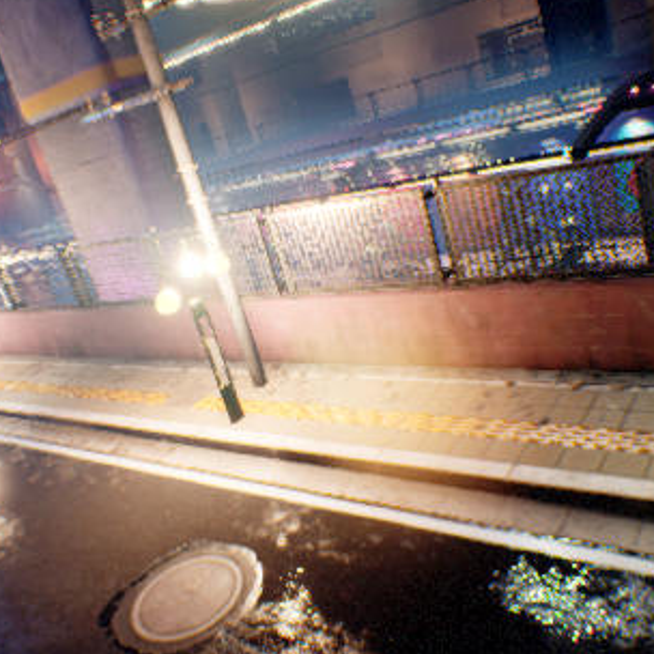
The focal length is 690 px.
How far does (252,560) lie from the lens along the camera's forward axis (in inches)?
253

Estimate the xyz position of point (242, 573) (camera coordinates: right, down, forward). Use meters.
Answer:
(-0.80, 2.25, 6.29)

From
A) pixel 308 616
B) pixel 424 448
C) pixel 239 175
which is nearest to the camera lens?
pixel 308 616

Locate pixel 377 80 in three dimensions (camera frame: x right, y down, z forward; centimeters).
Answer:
(381, -1978, 5543)

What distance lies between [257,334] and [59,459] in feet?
11.2

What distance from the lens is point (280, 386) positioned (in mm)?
9492

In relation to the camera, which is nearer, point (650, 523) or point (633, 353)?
point (650, 523)

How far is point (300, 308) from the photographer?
31.2 ft

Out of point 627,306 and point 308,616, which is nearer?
point 308,616

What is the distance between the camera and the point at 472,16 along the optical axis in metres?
49.5

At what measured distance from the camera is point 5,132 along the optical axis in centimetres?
4352

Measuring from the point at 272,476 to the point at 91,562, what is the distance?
83.2 inches

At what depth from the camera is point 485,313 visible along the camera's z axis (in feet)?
26.1

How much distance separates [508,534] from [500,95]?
27.4 m

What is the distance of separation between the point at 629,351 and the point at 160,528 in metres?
5.19

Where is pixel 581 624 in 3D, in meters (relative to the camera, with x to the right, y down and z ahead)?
(1.70, 2.02, 4.90)

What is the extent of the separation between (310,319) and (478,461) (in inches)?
141

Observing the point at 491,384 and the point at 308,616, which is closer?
the point at 308,616

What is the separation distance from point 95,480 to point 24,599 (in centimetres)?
216

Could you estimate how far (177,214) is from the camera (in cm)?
1330

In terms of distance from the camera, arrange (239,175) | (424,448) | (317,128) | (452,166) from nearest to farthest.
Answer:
1. (424,448)
2. (239,175)
3. (452,166)
4. (317,128)

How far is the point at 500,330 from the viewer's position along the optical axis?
7.96 meters

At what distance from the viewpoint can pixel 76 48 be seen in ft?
39.5
